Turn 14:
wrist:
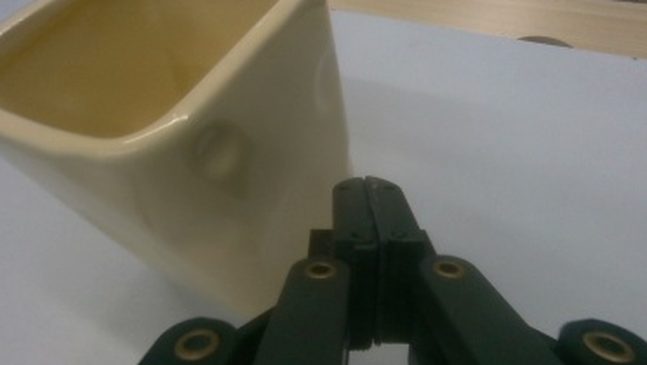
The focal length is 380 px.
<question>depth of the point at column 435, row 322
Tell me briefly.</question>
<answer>Roughly 62 mm from the viewpoint.</answer>
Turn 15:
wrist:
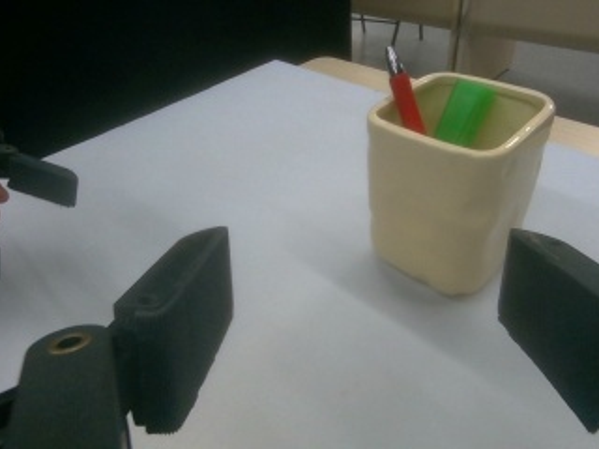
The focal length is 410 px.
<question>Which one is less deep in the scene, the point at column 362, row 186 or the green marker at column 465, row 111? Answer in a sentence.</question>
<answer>The green marker at column 465, row 111 is nearer the lens.</answer>
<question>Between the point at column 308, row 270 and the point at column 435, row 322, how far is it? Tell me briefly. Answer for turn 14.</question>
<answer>About 24 mm.</answer>
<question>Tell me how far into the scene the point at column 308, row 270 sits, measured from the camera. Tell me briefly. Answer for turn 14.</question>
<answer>Maybe 71 mm.</answer>
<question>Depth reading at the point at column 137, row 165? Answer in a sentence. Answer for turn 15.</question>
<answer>Its depth is about 434 mm.</answer>
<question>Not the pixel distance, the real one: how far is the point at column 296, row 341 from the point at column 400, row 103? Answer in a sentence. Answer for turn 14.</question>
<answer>It comes to 195 mm.</answer>
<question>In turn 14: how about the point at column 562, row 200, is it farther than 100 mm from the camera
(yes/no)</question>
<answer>yes</answer>
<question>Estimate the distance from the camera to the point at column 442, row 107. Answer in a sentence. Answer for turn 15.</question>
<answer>That's 265 mm.</answer>
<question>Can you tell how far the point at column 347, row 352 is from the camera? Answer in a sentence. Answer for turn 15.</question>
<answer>The camera is 241 mm from the point at column 347, row 352.</answer>
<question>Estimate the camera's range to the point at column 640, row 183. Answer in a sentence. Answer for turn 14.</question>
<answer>The point at column 640, row 183 sits about 175 mm away.</answer>
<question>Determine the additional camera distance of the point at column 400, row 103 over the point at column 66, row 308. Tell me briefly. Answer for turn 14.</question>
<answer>46 mm.</answer>
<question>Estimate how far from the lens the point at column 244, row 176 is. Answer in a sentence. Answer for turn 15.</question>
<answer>I'd say 395 mm.</answer>
